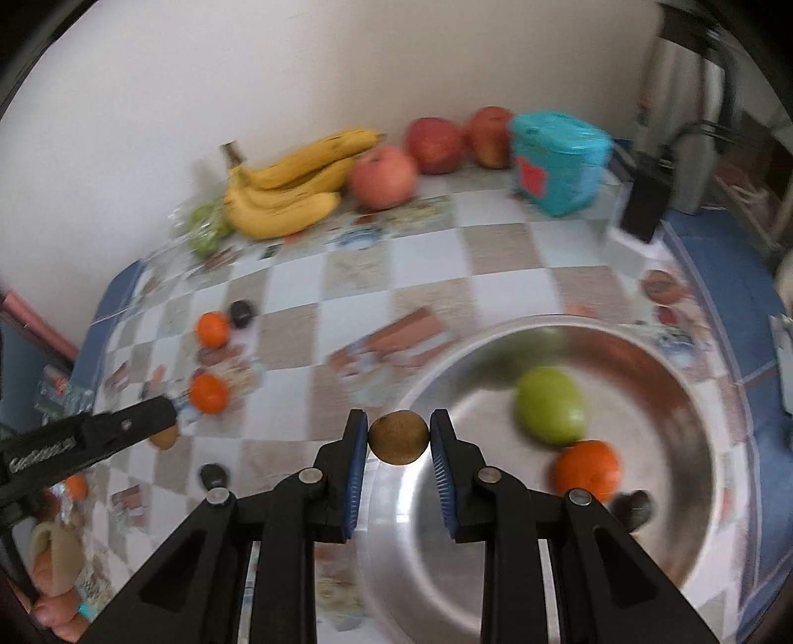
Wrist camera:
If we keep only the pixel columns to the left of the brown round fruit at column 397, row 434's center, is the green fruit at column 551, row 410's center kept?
no
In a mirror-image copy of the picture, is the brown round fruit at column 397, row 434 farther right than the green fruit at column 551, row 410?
yes
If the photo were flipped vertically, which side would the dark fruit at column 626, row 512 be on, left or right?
right
